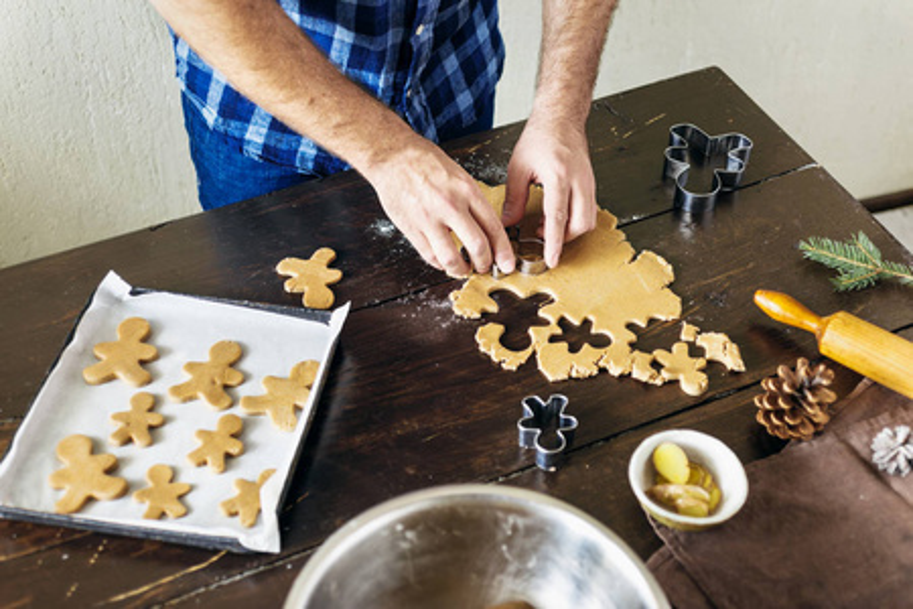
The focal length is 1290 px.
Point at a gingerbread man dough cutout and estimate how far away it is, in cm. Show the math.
Position in the image: (84, 476)
Opposite edges: (61, 441), (100, 500)
Span in the image = √((100 − 61)² + (500 − 441)²) = 71 px
Real span ≈ 6.9 cm
Distance from the camera = focal length × real span / span in the image = 1290 × 6.9 / 71 = 125.4 cm
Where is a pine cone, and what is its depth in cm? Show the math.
Position in the image: (796, 400)
Opposite edges: (767, 431), (826, 368)
Span in the image = √((826 − 767)² + (431 − 368)²) = 86 px
Real span ≈ 8.8 cm
Distance from the camera = focal length × real span / span in the image = 1290 × 8.8 / 86 = 132.0 cm
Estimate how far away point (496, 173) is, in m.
1.622
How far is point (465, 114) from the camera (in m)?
1.800
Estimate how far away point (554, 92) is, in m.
1.628
